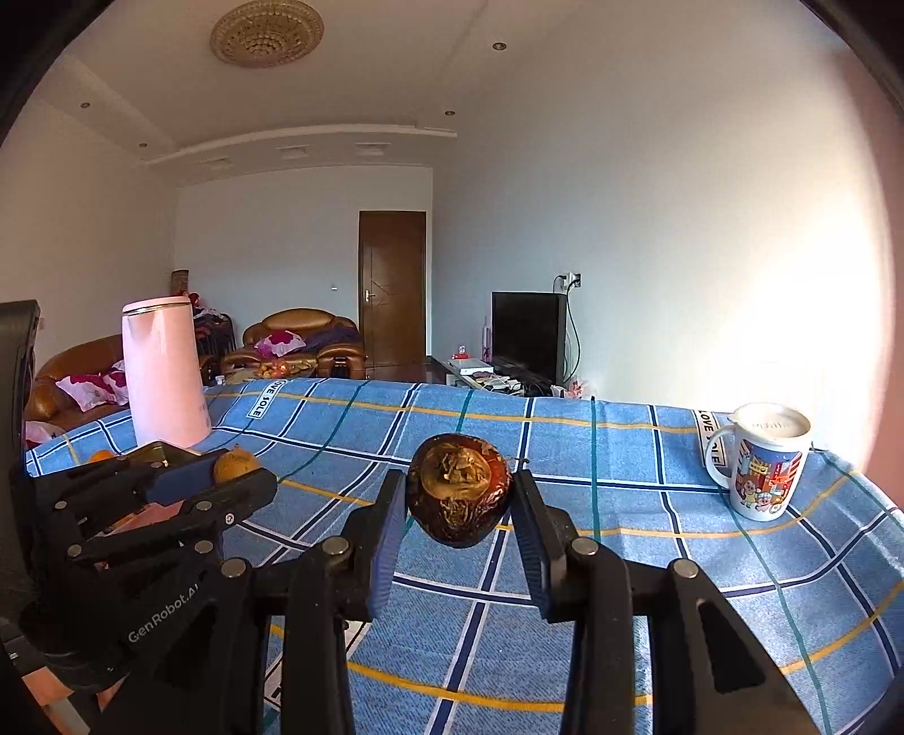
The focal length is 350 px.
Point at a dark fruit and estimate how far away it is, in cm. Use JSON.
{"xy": [456, 488], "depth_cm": 10.9}
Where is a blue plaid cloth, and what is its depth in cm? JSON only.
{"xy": [459, 652], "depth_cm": 15.5}
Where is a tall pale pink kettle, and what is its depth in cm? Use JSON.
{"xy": [168, 401], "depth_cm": 36.0}
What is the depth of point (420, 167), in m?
3.936
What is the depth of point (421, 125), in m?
2.911
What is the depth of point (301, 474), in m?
0.349
